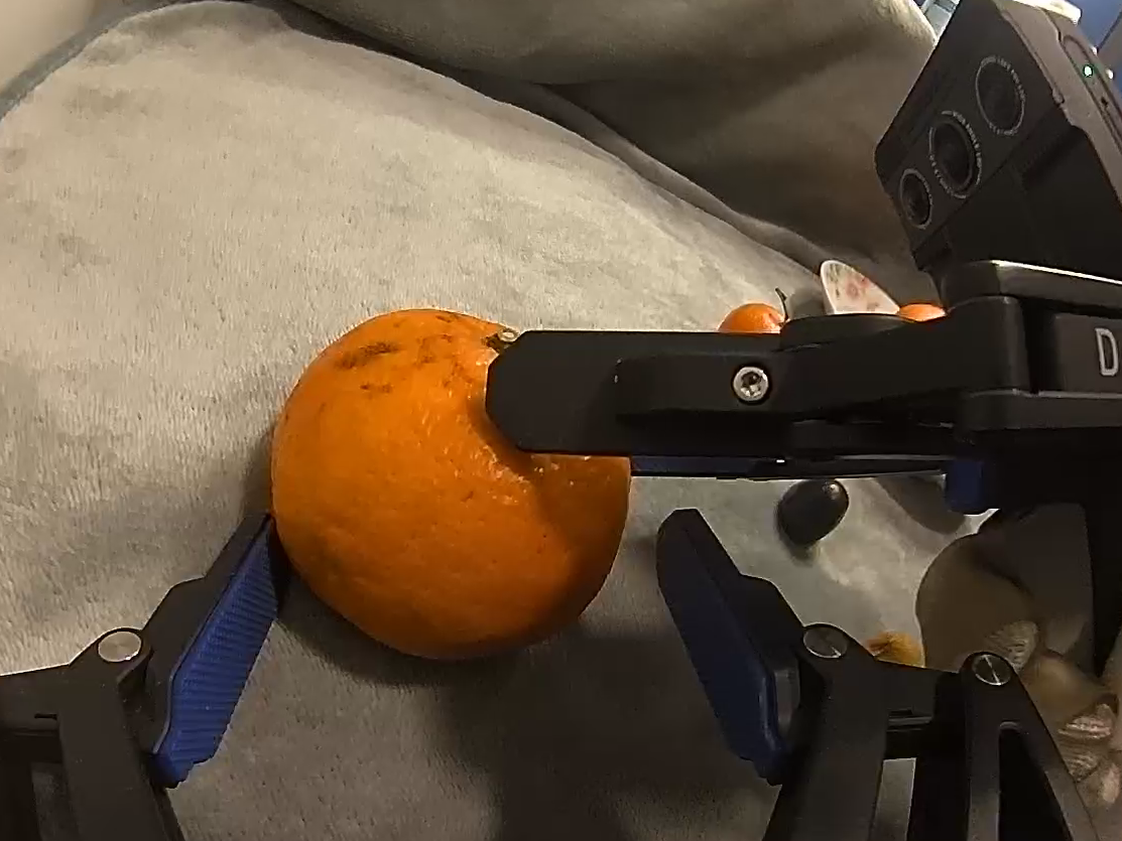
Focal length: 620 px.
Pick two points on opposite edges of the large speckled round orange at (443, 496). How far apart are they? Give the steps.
True size ≈ 6.4 cm
Opposite edges: (318, 357), (560, 626)
Size in the image = √((560 − 318)² + (626 − 357)²) = 362 px
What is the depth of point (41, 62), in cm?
16.7
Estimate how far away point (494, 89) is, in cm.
31.5
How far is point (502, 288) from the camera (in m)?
0.21
